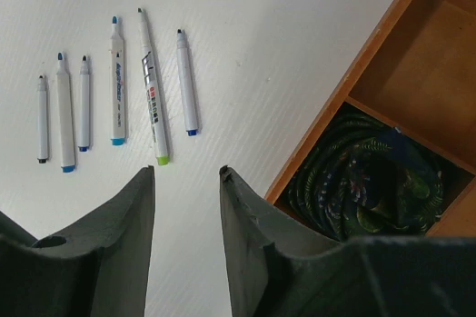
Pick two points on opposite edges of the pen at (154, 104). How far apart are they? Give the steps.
Real size ≈ 13.2 cm
Endpoints: (140, 8), (163, 164)
Apparent size = √((163 − 140)² + (164 − 8)²) = 158 px
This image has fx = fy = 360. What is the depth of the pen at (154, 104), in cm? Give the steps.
Depth = focal length × real size ÷ apparent size = 360 × 13.2 ÷ 158 = 30.1 cm
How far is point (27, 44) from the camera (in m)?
0.34
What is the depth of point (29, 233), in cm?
37.5
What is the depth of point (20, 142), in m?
0.36
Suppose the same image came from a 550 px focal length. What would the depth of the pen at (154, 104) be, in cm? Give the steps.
Depth = focal length × real size ÷ apparent size = 550 × 13.2 ÷ 158 = 45.9 cm
